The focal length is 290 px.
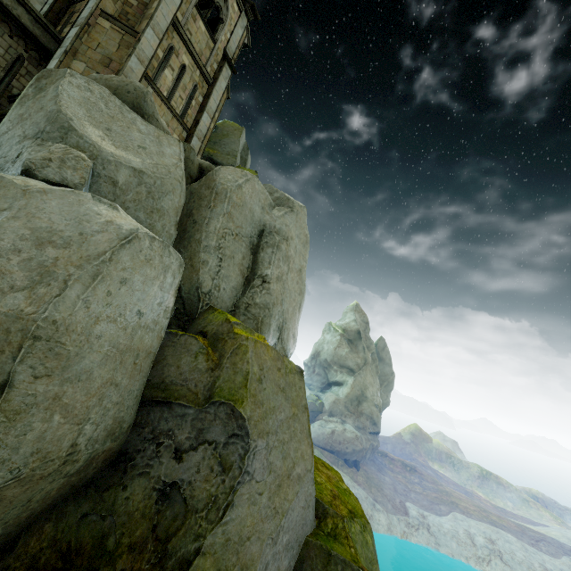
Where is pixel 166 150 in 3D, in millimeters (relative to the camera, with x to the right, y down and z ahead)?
(-4035, -4579, 9672)

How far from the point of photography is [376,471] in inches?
1741

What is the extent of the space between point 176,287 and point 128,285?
162 centimetres

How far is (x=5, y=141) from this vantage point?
737cm

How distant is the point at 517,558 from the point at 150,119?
55.3 m

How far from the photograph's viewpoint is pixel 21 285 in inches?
170

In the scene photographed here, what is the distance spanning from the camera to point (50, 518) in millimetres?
5398

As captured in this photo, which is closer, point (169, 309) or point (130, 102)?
point (169, 309)

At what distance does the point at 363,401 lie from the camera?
51344mm

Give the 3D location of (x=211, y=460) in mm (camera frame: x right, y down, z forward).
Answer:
(-1762, 4147, 6754)

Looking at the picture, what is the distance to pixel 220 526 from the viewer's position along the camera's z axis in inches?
239

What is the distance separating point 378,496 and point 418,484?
12.6 m

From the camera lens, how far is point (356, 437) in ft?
145

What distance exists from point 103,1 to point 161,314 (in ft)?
45.9

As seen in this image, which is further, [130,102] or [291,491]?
[130,102]

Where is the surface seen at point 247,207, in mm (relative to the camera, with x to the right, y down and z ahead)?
(-1625, -3345, 12234)

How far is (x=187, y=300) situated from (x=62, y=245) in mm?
5690

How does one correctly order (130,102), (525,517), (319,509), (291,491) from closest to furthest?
(291,491) → (319,509) → (130,102) → (525,517)

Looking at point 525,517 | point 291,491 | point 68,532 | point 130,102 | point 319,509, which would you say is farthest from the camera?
point 525,517

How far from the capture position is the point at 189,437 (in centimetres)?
689

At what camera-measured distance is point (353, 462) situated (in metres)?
42.9

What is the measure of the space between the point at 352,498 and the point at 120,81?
17.2 metres

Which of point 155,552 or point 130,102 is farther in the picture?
point 130,102
